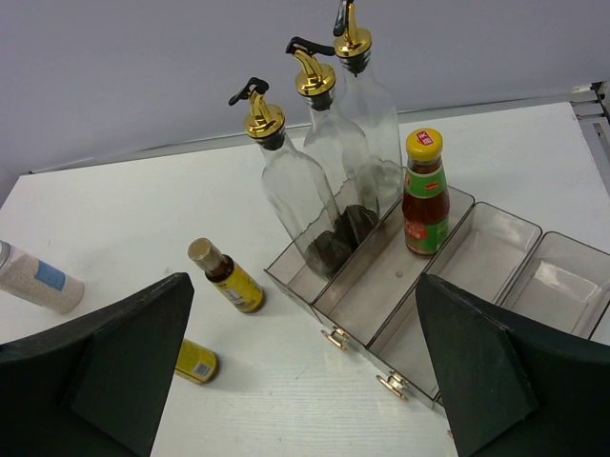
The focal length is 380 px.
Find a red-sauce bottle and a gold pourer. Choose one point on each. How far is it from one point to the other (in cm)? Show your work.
Red-sauce bottle: pixel (426, 195), depth ≈ 38.1 cm
Gold pourer: pixel (265, 119), depth ≈ 30.7 cm
Offset in the image plane ≈ 16.6 cm
Depth offset = 38.1 − 30.7 = 7.4 cm
Total distance = √(offset in the image plane² + depth offset²) = √(16.6² + 7.4²) = 18.2 cm
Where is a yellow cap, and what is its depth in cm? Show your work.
Pixel: (424, 142)
Opposite edges: (406, 144), (442, 144)
Apparent size = 442 − 406 = 36 px
True size ≈ 3.2 cm
Depth = focal length × true size / apparent size = 380 × 3.2 / 36 = 33.8 cm
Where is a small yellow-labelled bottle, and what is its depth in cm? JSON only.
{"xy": [197, 366], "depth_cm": 44.0}
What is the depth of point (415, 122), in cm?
62.0
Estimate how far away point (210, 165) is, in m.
0.70
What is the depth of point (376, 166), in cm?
42.3
